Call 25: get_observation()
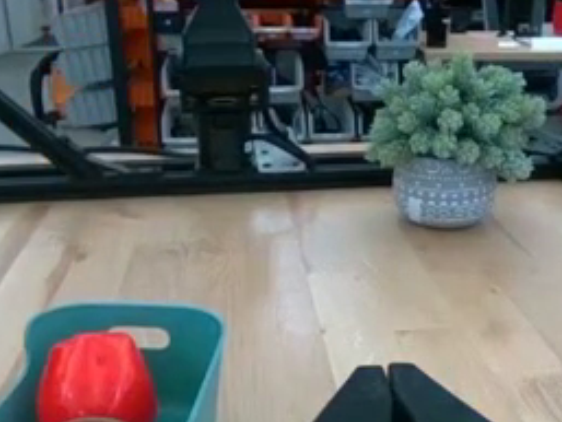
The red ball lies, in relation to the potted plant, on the left side of it in the image.
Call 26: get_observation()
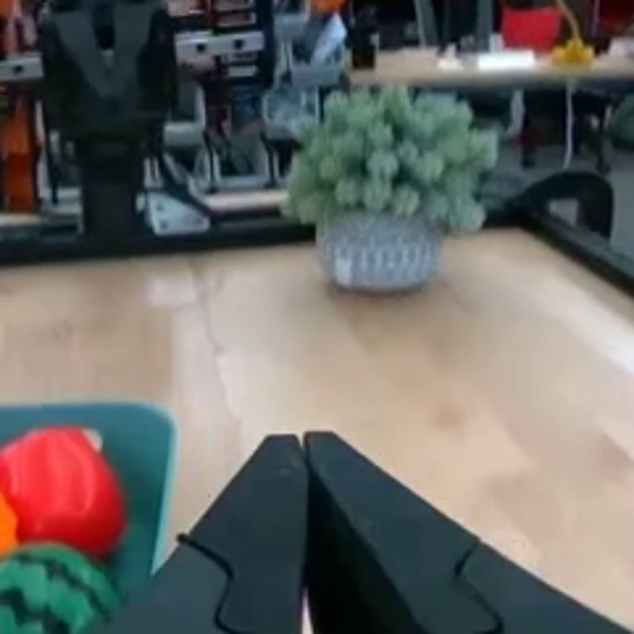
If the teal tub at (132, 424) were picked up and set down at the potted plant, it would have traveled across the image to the right.
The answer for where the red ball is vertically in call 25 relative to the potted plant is down.
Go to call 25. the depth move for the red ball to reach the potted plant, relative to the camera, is farther
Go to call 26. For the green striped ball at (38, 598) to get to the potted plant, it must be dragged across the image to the right.
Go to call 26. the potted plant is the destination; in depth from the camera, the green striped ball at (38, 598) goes farther
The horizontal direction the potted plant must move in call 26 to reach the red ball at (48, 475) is left.
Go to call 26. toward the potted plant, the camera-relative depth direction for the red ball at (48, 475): farther
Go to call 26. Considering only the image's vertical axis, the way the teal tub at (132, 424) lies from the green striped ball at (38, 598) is up.
